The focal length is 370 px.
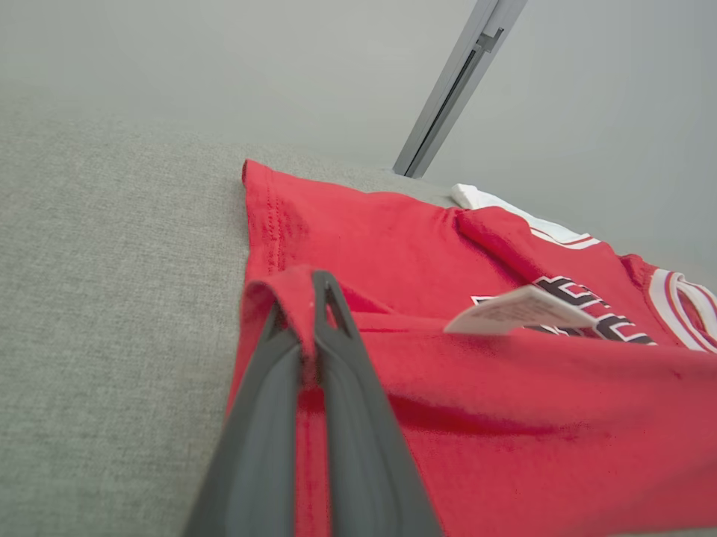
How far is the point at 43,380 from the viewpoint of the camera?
0.374 feet

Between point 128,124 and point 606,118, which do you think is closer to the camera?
point 128,124

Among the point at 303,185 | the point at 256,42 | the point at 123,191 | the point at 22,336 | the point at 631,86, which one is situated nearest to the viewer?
the point at 22,336

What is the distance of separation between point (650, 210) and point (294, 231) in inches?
35.02

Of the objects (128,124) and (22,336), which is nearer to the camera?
(22,336)

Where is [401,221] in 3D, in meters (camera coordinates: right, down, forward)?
(0.031, -0.034, 0.272)

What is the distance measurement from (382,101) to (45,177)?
51.8cm

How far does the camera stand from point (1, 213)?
153 millimetres

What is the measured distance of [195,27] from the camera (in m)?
0.49

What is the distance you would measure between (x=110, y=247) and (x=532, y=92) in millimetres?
676

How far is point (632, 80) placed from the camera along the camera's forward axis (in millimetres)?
626

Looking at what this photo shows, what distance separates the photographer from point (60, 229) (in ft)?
0.52

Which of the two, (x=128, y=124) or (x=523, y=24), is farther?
(x=523, y=24)

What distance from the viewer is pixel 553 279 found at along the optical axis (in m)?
0.26

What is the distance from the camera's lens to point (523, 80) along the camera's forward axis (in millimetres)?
609

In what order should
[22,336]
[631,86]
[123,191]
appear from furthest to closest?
[631,86] > [123,191] > [22,336]

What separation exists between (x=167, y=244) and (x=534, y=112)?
2.191 feet

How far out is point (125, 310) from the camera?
14.4 centimetres

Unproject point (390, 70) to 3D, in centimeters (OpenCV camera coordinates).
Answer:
(5.0, -30.9, 56.6)

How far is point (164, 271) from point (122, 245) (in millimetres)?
27

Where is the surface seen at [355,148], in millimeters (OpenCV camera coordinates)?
(-6, -215, 649)

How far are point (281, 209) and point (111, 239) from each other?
0.291ft

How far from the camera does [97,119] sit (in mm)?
249
